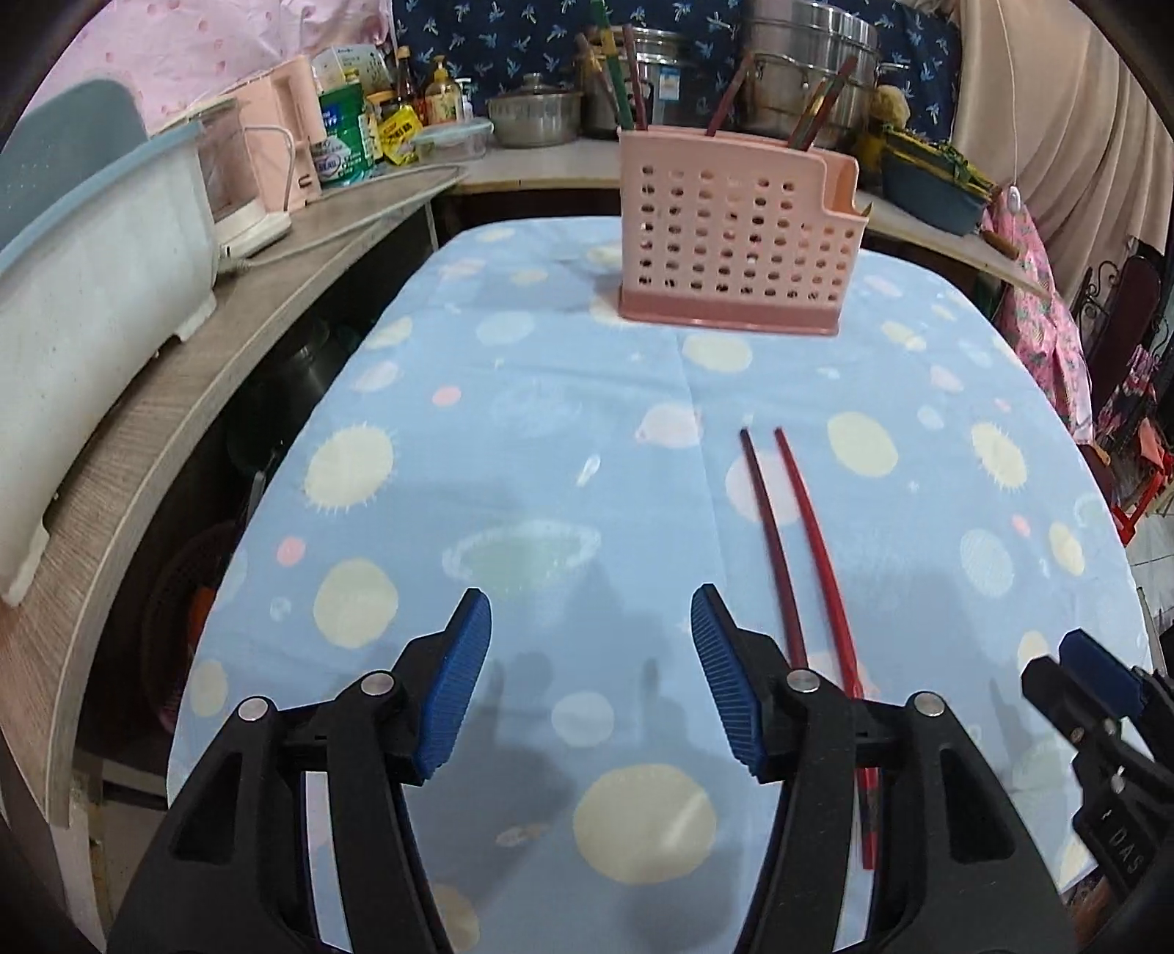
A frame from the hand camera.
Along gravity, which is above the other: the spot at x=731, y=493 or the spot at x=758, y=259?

spot at x=758, y=259

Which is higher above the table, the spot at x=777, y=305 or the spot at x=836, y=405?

spot at x=777, y=305

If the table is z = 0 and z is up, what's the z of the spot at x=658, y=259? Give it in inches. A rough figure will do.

2

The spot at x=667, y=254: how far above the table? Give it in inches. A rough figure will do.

2

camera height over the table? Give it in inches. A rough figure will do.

7

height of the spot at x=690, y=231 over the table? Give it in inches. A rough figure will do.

3

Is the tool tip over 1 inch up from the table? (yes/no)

Yes.

